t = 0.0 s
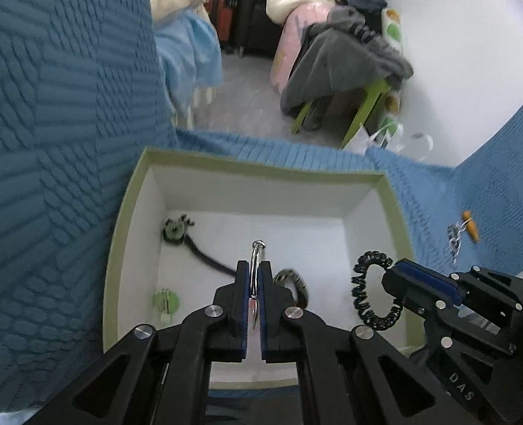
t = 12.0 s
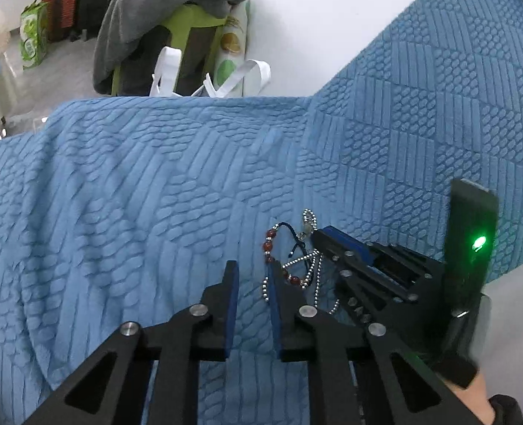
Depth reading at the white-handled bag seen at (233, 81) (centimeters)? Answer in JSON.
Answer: {"value_cm": 42.3}
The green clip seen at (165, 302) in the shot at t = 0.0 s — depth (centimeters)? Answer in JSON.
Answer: {"value_cm": 20.5}
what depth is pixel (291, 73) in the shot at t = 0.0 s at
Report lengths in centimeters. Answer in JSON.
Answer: {"value_cm": 85.1}
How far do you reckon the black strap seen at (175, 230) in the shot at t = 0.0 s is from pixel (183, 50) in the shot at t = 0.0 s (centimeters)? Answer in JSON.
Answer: {"value_cm": 32.4}
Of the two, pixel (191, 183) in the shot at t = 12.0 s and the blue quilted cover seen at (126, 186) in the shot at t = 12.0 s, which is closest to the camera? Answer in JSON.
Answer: {"value": "blue quilted cover seen at (126, 186) in the shot at t = 12.0 s"}
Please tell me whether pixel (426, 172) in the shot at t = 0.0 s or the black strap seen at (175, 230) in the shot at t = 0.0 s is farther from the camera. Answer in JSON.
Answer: {"value": "pixel (426, 172) in the shot at t = 0.0 s"}
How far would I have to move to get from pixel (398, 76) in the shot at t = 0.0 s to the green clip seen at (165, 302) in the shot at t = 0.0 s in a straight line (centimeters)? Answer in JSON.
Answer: {"value_cm": 85.8}
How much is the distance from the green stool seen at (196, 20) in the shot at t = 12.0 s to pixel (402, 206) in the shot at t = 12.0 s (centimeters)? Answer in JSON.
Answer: {"value_cm": 57.2}
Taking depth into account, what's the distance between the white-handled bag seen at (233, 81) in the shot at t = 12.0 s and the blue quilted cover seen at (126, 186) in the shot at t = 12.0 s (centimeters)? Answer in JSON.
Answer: {"value_cm": 37.8}
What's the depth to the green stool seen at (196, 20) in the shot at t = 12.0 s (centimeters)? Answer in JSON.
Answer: {"value_cm": 38.3}
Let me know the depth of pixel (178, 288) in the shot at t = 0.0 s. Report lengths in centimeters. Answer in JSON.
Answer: {"value_cm": 22.3}
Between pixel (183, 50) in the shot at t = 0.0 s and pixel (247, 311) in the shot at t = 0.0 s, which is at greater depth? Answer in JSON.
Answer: {"value": "pixel (183, 50) in the shot at t = 0.0 s"}
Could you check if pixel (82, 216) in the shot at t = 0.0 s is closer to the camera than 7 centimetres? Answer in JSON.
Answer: {"value": false}
